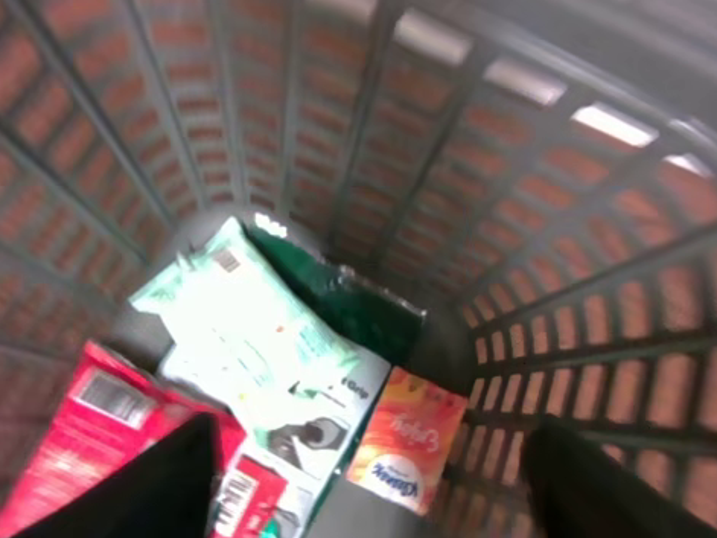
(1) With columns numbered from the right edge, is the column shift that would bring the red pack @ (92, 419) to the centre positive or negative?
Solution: negative
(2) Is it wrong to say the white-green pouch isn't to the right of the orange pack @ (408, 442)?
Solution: no
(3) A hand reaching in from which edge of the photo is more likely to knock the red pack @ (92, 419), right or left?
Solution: left
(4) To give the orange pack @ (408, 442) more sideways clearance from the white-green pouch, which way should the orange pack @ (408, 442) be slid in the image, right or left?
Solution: right
